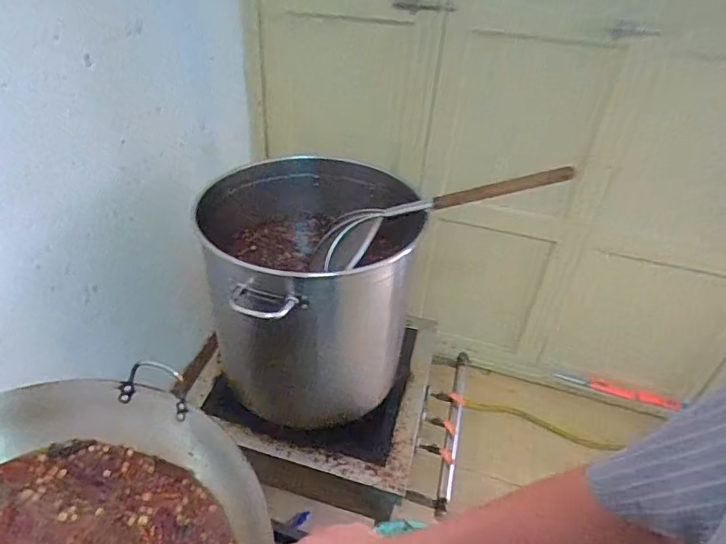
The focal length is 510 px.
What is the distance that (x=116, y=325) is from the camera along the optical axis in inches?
47.02

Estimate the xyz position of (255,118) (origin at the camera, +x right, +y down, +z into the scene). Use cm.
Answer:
(-31.8, -45.4, 146.6)

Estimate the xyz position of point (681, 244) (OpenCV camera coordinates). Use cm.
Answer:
(77.4, -6.8, 131.1)

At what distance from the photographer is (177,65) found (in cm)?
124.5

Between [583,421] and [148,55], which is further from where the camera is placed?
[583,421]

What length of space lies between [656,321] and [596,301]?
16.6cm

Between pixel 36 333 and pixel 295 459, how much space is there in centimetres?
62.0

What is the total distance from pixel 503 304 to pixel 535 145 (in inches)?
21.56

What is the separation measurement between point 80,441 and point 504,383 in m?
1.294

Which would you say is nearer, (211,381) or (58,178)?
(58,178)

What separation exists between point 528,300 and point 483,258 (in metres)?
0.199

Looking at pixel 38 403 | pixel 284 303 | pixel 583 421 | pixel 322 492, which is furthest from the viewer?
pixel 583 421

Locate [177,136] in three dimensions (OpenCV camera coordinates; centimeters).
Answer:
(-52.9, -38.5, 139.6)

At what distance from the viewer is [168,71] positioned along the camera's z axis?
124.3 centimetres

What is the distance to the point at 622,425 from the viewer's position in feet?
5.255

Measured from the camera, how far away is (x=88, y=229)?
1.086 meters

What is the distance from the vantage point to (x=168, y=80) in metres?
1.264

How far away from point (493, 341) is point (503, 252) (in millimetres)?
335

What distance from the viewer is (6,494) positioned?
0.662 m

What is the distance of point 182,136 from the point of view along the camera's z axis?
55.43 inches

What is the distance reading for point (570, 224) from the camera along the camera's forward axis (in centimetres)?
133.1

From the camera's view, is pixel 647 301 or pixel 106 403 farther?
pixel 647 301

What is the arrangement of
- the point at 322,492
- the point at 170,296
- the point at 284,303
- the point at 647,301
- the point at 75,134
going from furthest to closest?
the point at 647,301 > the point at 170,296 > the point at 322,492 > the point at 75,134 > the point at 284,303
